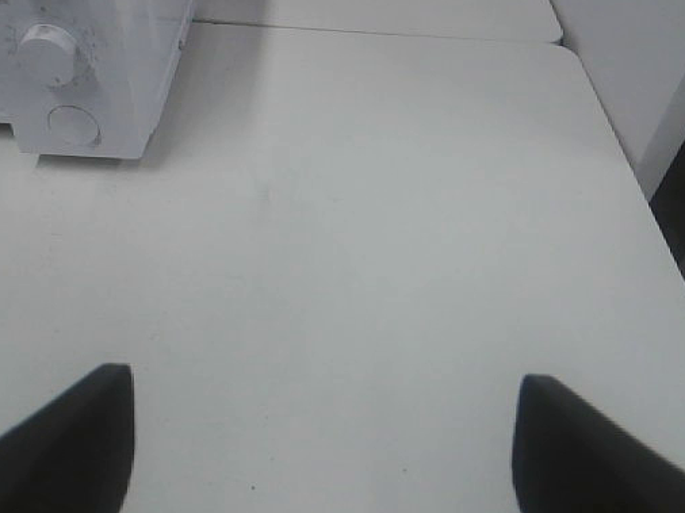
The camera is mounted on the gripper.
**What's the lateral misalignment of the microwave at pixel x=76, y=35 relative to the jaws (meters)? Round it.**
left: 0.16 m

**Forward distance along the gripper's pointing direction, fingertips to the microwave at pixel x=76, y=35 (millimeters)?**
359 mm

